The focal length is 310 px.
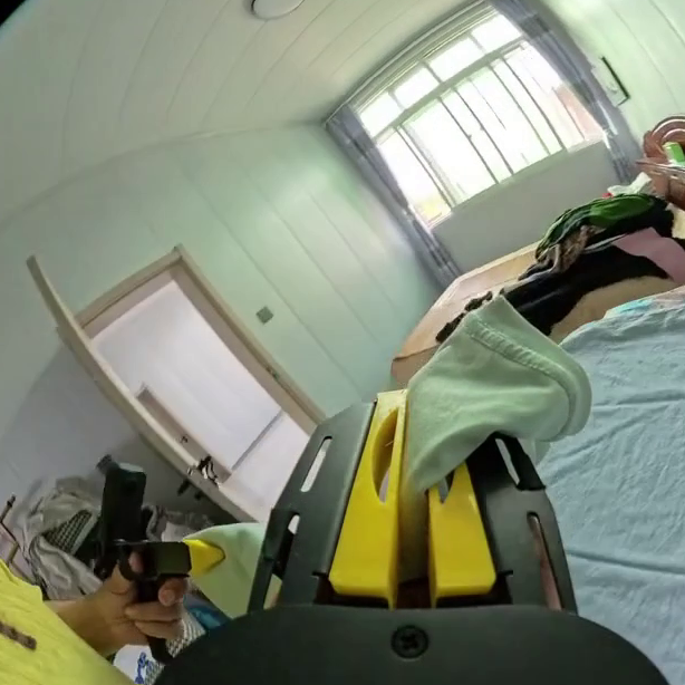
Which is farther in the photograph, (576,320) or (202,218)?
(202,218)

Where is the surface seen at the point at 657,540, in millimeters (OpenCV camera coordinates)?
(319, 193, 162)

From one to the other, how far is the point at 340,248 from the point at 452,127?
1.81 metres

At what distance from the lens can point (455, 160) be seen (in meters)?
3.04

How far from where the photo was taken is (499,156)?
2762mm

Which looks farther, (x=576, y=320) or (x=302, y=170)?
(x=302, y=170)

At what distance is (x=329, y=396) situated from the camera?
2.48 meters

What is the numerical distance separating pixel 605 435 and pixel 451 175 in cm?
356.5

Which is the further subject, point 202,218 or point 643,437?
point 202,218

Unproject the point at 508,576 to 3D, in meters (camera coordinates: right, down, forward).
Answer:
(0.032, 0.048, 0.046)

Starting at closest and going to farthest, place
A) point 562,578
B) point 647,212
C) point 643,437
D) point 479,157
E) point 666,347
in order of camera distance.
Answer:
point 562,578, point 643,437, point 666,347, point 647,212, point 479,157

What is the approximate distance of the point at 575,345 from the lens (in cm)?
54.8

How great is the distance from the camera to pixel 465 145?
114.21 inches

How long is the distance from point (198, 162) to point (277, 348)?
1740mm

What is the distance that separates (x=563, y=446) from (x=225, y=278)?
2.34 meters

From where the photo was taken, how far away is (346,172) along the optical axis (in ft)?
11.08

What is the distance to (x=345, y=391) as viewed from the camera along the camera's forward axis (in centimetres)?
258.1

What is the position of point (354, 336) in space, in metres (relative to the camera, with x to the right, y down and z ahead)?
(0.100, -0.056, 2.810)

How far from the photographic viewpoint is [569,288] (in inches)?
49.08

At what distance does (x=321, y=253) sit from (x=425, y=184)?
158.3 cm

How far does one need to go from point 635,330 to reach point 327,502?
684mm

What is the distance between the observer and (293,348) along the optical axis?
242.5 centimetres

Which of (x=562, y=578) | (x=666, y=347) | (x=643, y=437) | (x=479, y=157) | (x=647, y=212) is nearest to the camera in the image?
(x=562, y=578)
